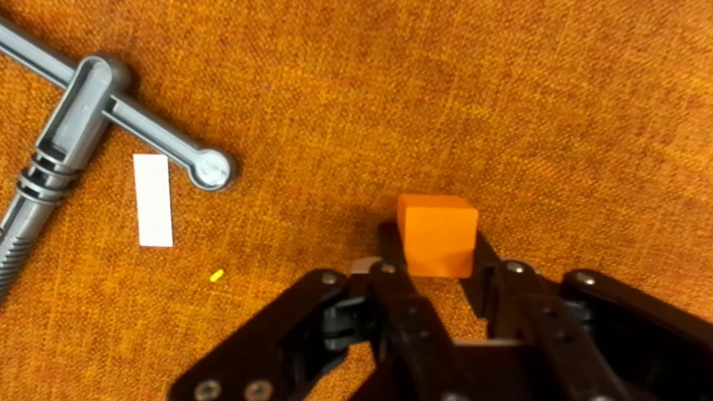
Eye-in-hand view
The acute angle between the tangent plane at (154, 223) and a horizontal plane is 1 degree.
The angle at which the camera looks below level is 81 degrees.
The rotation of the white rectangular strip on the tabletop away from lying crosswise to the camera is 90 degrees.
